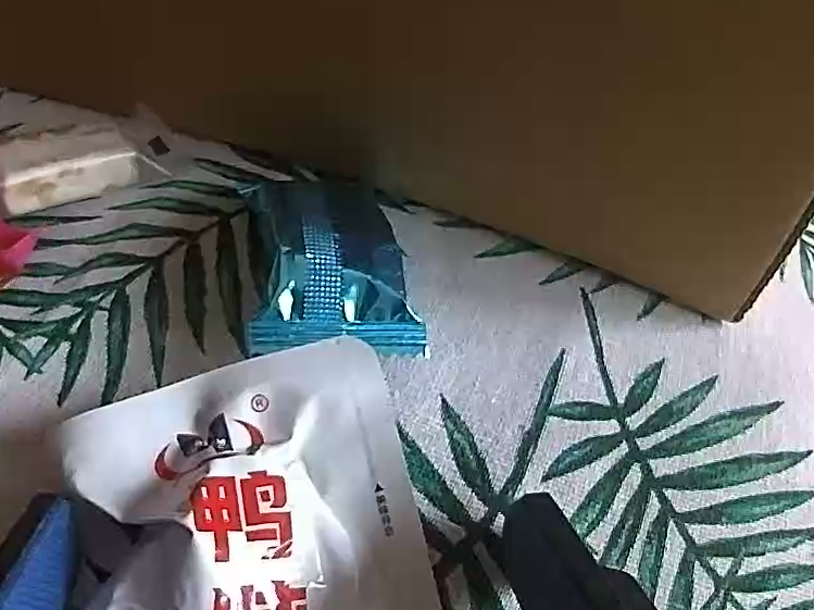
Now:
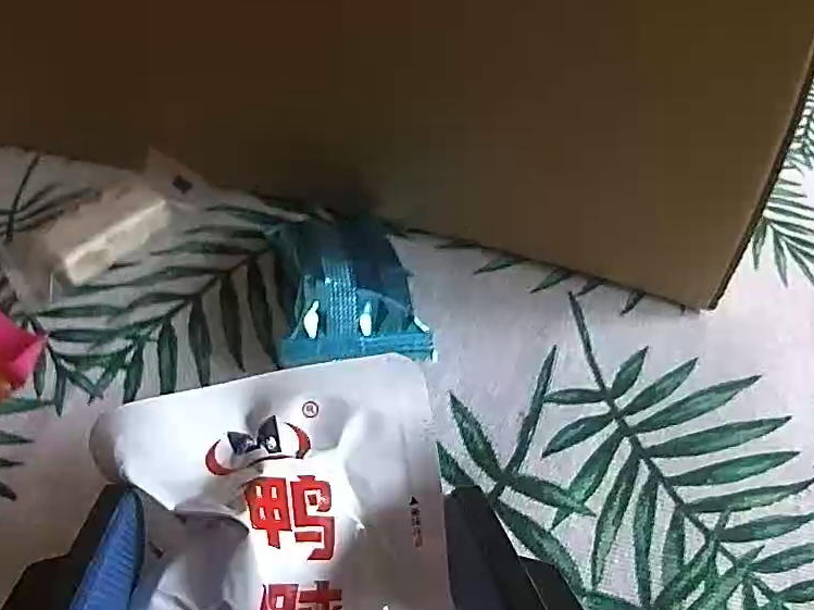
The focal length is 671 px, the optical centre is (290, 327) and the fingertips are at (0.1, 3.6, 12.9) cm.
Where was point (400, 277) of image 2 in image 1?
[393, 257]
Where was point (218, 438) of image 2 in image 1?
[168, 442]
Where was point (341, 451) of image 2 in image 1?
[295, 443]
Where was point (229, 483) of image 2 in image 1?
[178, 487]
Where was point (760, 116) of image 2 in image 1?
out of view
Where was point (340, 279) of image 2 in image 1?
[323, 254]
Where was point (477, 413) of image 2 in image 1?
[471, 423]
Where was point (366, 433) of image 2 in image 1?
[321, 420]
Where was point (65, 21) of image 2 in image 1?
out of view
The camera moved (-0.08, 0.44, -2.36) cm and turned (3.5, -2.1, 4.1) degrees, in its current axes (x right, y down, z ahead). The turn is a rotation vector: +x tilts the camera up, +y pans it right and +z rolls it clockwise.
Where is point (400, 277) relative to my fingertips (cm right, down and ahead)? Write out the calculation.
Same point in image 1: (393, 257)
Lens distortion: small
Corrected for the turn = (393, 257) rotated by (-3.5, 2.1, -4.1) degrees = (414, 290)
Shift in x = 414 - 400 = 14 px
Pixels from centre = 414 - 290 = 124 px
Depth = (focal length * move right - pixels from centre * move ahead) / shift = (671 * (-0.08) - 124 * (-2.36)) / 14 = (-53.68 - (-292.64)) / 14 = 238.96 / 14 = 17.1 cm
Right of the camera = (x - centre x) * depth / focal length = (400 - 290) * 17.1 / 671 = 2.8 cm
Down from the camera = (y - centre y) * depth / focal length = (277 - 327) * 17.1 / 671 = -1.3 cm
Offset = (right, down, depth) - fingertips = (2.8, -1.3, 17.1) - (0.1, 3.6, 12.9) = (2.7, -4.9, 4.2) cm
Between the fingers? no
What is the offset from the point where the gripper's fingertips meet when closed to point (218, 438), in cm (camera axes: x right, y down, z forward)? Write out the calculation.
Same point in image 1: (168, 442)
Lens distortion: small
Corrected for the turn = (168, 442) rotated by (-3.5, 2.1, -4.1) degrees = (202, 492)
Shift in y = 492 - 438 = 54 px
Pixels from centre = 492 - 327 = 165 px
Depth = (focal length * move down - pixels from centre * move ahead) / shift = (671 * 0.44 - 165 * (-2.36)) / 54 = (295.24 - (-389.4)) / 54 = 684.64 / 54 = 12.7 cm
Right of the camera = (x - centre x) * depth / focal length = (218 - 290) * 12.7 / 671 = -1.4 cm
Down from the camera = (y - centre y) * depth / focal length = (438 - 327) * 12.7 / 671 = 2.1 cm
Offset = (right, down, depth) - fingertips = (-1.4, 2.1, 12.7) - (0.1, 3.6, 12.9) = (-1.5, -1.5, -0.2) cm
Between the fingers? maybe
